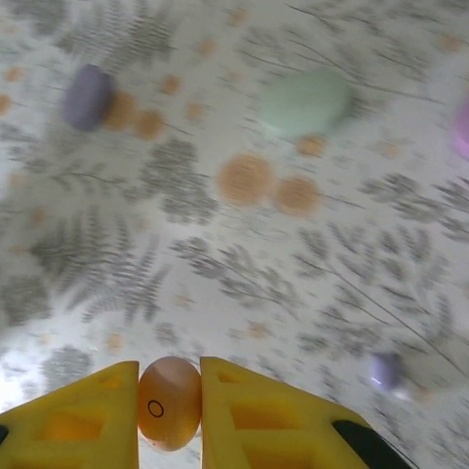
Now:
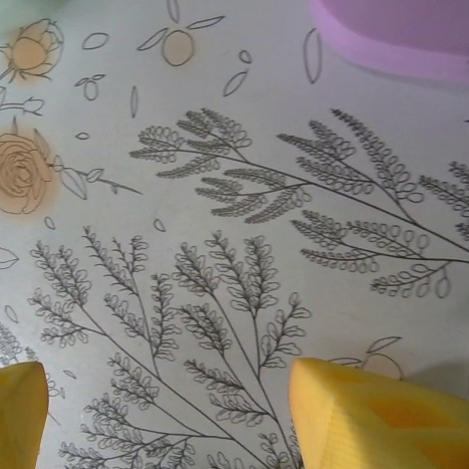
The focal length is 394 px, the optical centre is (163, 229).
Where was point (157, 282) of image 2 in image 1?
[368, 248]
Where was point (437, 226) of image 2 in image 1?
out of view
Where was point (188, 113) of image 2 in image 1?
[390, 176]
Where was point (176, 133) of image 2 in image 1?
[383, 183]
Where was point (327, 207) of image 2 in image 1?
[457, 217]
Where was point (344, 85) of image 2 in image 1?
[465, 169]
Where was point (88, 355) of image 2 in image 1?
[324, 284]
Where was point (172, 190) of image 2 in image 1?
[379, 207]
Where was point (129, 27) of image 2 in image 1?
[363, 140]
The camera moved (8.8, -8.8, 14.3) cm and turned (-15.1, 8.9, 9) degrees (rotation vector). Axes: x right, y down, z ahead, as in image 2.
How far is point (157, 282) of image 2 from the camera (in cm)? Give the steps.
Same point in image 1: (368, 248)
Lens distortion: small
With the camera's turn undone = (368, 248) rotated by (15.1, -8.9, -9) degrees = (293, 118)
Shift in y = 118 - 282 = -164 px
Pixels from centre = 118 - 229 = -111 px
Depth = (focal length * move down - pixels from centre * move ahead) / shift = (394 * (-8.8) - (-111) * 14.3) / (-164) = (-3467.2 - (-1587.3)) / (-164) = -1879.9 / (-164) = 11.5 cm
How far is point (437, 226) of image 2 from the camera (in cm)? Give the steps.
Same point in image 1: out of view, so can't triangulate
Estimated depth: about 9.0 cm
